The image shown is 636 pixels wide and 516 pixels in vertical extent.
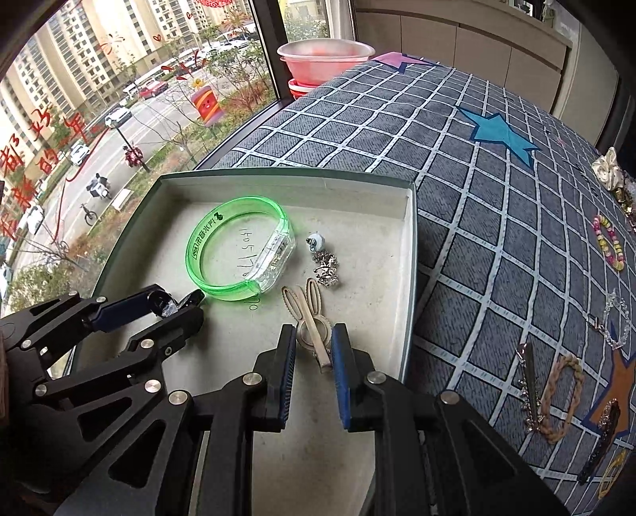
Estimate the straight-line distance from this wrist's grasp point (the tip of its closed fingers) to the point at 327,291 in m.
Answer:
0.029

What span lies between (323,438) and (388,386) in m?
0.064

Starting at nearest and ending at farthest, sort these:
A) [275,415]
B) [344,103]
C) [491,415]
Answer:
[275,415]
[491,415]
[344,103]

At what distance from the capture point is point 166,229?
7.45 inches

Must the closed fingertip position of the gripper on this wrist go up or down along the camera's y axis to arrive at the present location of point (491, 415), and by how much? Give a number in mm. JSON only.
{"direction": "down", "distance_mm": 48}

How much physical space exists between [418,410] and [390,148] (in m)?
0.210

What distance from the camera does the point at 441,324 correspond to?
12.5 cm

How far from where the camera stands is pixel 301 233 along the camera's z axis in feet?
0.532

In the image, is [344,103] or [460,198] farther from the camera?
[344,103]

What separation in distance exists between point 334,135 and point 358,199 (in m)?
0.107

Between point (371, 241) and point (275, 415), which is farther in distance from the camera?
point (371, 241)

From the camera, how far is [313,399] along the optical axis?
0.116m

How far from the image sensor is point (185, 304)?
0.137 m

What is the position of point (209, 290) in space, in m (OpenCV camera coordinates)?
(-0.062, 0.012, 0.139)

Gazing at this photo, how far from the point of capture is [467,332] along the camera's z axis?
120mm

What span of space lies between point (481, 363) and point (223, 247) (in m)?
0.187

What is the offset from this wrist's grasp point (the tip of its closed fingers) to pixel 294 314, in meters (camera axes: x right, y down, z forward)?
(-0.011, -0.012, 0.008)

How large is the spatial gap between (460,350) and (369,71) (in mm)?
421

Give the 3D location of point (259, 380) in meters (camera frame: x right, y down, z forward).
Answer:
(-0.017, 0.036, 0.073)

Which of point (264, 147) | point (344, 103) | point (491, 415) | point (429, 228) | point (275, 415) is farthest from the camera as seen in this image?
point (344, 103)

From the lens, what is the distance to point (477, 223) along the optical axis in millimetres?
150

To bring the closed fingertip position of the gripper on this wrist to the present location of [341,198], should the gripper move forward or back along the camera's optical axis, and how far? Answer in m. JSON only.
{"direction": "forward", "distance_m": 0.028}

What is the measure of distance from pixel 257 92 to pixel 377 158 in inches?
42.03

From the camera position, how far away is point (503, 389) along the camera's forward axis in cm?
10.0

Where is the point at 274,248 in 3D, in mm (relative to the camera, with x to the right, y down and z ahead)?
(-22, -14, 143)

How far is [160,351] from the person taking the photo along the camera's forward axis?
10.1 cm

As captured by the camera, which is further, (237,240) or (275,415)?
(237,240)
